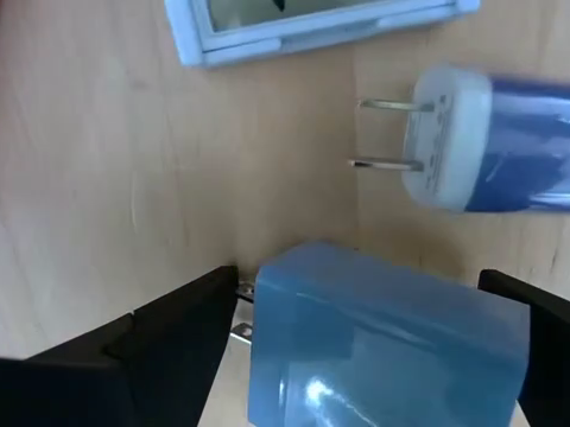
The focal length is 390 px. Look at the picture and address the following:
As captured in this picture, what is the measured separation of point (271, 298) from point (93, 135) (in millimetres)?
51

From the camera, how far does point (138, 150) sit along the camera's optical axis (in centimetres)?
8.6

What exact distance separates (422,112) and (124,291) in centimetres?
8.2

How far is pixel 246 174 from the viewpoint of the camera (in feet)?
0.285

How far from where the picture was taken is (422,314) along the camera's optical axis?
2.74 inches

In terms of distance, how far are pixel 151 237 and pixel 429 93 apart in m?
0.070

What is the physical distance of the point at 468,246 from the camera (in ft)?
0.300

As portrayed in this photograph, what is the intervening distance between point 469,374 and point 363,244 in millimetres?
37

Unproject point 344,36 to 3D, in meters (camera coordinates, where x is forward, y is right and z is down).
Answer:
(0.076, 0.012, -0.036)

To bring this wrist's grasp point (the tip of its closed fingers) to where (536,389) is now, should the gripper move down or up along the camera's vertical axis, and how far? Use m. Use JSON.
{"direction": "down", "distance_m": 0.017}

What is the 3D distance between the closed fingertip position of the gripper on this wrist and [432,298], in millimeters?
35

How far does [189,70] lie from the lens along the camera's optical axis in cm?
8.0

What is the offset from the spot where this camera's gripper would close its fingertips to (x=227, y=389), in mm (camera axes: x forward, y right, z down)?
(1, -36, 29)

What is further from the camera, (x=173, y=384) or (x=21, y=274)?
(x=21, y=274)

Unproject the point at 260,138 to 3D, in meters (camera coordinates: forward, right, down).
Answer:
(0.084, -0.005, -0.016)

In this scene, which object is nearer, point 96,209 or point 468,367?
point 468,367

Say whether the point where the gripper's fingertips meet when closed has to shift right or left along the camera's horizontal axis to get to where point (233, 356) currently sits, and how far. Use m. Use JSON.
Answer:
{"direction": "left", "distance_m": 0.034}

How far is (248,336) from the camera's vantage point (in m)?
0.104

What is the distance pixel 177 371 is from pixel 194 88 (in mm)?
57

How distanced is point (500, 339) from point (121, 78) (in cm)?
8.8

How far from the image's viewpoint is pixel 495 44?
0.076m

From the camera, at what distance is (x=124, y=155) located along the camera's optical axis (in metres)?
0.086

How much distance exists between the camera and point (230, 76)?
0.263 feet

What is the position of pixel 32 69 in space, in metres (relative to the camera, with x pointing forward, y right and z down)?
(0.081, -0.050, -0.029)
